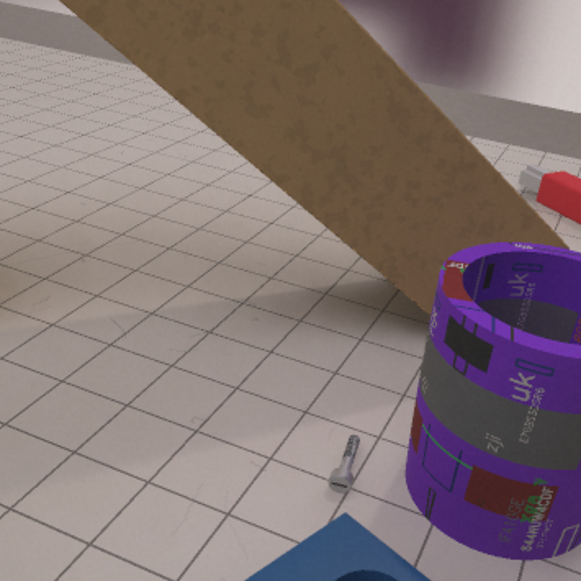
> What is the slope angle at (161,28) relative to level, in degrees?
90
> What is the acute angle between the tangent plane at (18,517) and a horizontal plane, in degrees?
0
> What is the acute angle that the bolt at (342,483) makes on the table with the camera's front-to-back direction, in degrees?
14
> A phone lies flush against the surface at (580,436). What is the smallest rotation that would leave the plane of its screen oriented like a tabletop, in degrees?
89
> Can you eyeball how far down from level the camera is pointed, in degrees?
29
